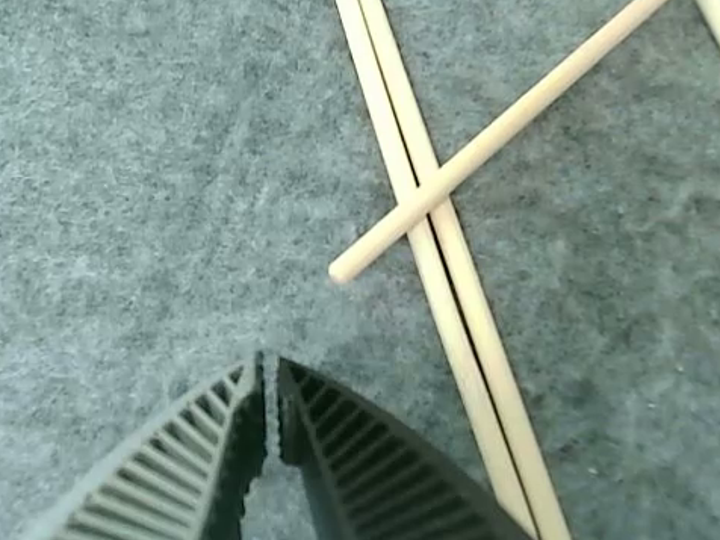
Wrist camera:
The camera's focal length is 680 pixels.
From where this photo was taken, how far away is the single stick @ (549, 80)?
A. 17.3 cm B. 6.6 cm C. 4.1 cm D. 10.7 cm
A
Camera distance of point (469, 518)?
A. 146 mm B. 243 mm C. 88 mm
C
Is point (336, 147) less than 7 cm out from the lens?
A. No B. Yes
A
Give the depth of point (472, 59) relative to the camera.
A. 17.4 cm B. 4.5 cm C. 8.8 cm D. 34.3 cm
A
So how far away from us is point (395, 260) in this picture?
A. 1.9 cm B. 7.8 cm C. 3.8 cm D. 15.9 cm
D
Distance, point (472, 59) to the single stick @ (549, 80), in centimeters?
2.0 cm
